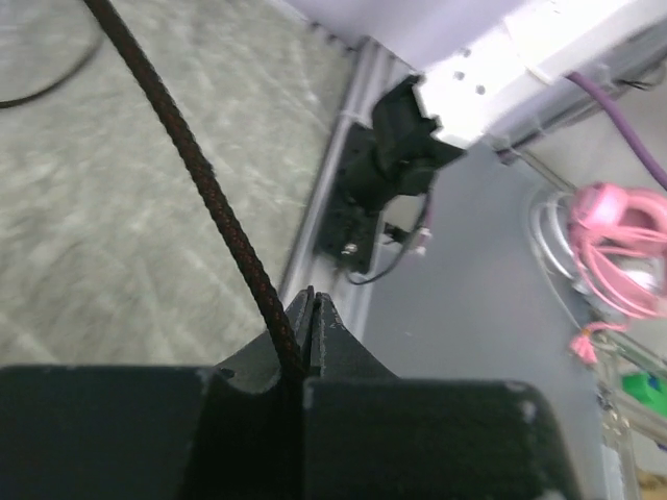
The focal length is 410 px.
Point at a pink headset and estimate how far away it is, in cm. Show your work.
Location: (617, 223)
Edge pixels: (618, 185), (618, 310)
Apparent span = 310 - 185 = 125 px
Physical span ≈ 18.3 cm
Distance from the camera = focal length × physical span / apparent span = 410 × 18.3 / 125 = 60.0 cm
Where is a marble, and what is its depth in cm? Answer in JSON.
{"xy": [119, 273], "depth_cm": 31.3}
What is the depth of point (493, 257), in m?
0.580
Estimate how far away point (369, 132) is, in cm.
51.9
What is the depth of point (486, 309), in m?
0.529
